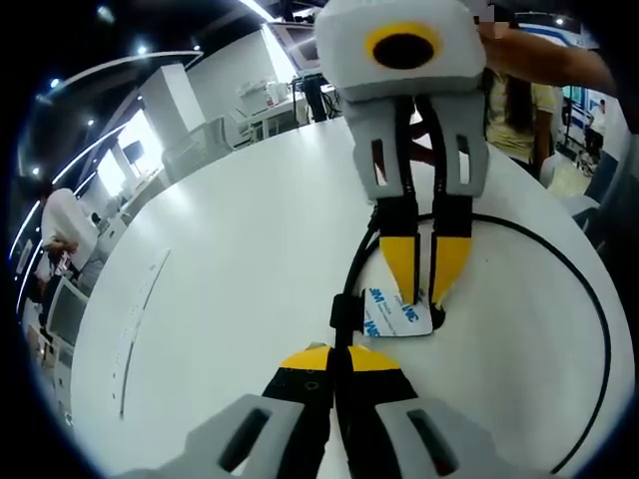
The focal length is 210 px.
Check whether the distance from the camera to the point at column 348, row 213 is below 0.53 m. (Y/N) Y
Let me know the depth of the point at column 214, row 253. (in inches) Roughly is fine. about 9 in
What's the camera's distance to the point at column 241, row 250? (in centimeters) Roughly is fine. about 21 cm
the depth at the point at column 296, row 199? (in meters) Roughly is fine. about 0.26 m
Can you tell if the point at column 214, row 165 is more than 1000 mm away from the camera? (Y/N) N
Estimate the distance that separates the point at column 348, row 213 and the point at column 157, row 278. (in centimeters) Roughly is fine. about 29 cm
